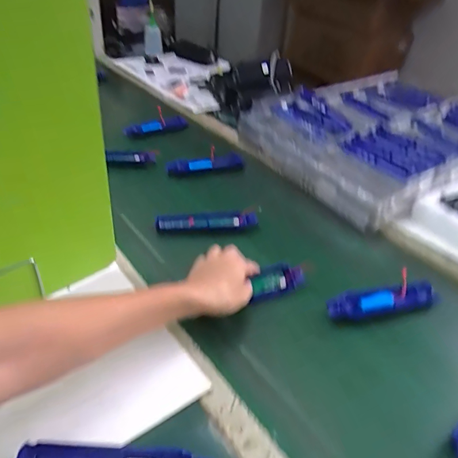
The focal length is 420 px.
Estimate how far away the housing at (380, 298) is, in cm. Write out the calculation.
Opposite edges: (326, 310), (435, 295)
Actual size: about 15.3 cm
Size in pixels = sqrt((435 - 326)^2 + (310 - 295)^2) = 110 px
Depth = focal length * actual size / size in pixels = 420 * 15.3 / 110 = 58.4 cm
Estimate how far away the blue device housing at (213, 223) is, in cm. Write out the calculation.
Opposite edges: (155, 223), (258, 220)
Actual size: about 17.5 cm
Size in pixels = sqrt((258 - 155)^2 + (223 - 220)^2) = 103 px
Depth = focal length * actual size / size in pixels = 420 * 17.5 / 103 = 71.4 cm
